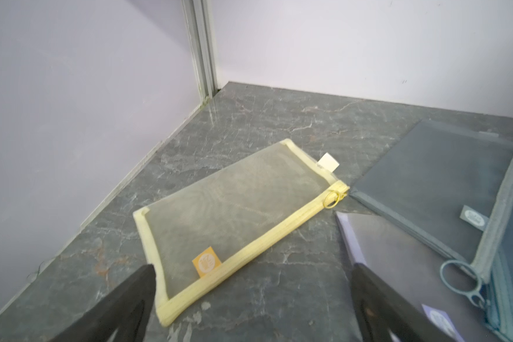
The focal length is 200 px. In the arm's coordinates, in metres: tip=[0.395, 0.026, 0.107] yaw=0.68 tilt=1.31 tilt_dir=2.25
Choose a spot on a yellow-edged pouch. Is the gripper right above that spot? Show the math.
Yellow-edged pouch: pixel (238, 210)
Going straight down, the gripper lands at: (250, 324)
Offset right in the image ≈ -0.012 m
Offset up in the image ≈ 0.096 m
Image right, in the arm's axes = (cos(yaw), sin(yaw)) = (cos(0.68), sin(0.68)) = (0.778, 0.629)
Image up, in the arm's axes = (-sin(yaw), cos(yaw)) = (-0.629, 0.778)
Move = offset right × image right + offset up × image up = -0.012 × (0.778, 0.629) + 0.096 × (-0.629, 0.778) = (-0.070, 0.067) m
New position = tip + move = (0.395, 0.026) + (-0.070, 0.067) = (0.325, 0.093) m
Distance to move = √((-0.070)² + 0.067²) = 0.097 m
Lined up (within 0.02 m)? 0.097 ≥ 0.02, so no
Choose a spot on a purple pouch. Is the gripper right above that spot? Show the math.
Purple pouch: pixel (404, 258)
Going straight down, the gripper lands at: (250, 324)
Offset right in the image ≈ 0.143 m
Offset up in the image ≈ 0.043 m
Image right, in the arm's axes = (cos(yaw), sin(yaw)) = (cos(0.68), sin(0.68)) = (0.778, 0.629)
Image up, in the arm's axes = (-sin(yaw), cos(yaw)) = (-0.629, 0.778)
Move = offset right × image right + offset up × image up = 0.143 × (0.778, 0.629) + 0.043 × (-0.629, 0.778) = (0.084, 0.123) m
New position = tip + move = (0.395, 0.026) + (0.084, 0.123) = (0.479, 0.149) m
Distance to move = √(0.084² + 0.123²) = 0.149 m
Lined up (within 0.02 m)? 0.149 ≥ 0.02, so no
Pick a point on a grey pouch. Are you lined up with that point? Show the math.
Grey pouch: pixel (438, 186)
Going straight down, the gripper lands at: (250, 324)
Offset right in the image ≈ 0.228 m
Offset up in the image ≈ 0.122 m
Image right, in the arm's axes = (cos(yaw), sin(yaw)) = (cos(0.68), sin(0.68)) = (0.778, 0.629)
Image up, in the arm's axes = (-sin(yaw), cos(yaw)) = (-0.629, 0.778)
Move = offset right × image right + offset up × image up = 0.228 × (0.778, 0.629) + 0.122 × (-0.629, 0.778) = (0.101, 0.238) m
New position = tip + move = (0.395, 0.026) + (0.101, 0.238) = (0.496, 0.264) m
Distance to move = √(0.101² + 0.238²) = 0.259 m
Lined up (within 0.02 m)? 0.259 ≥ 0.02, so no
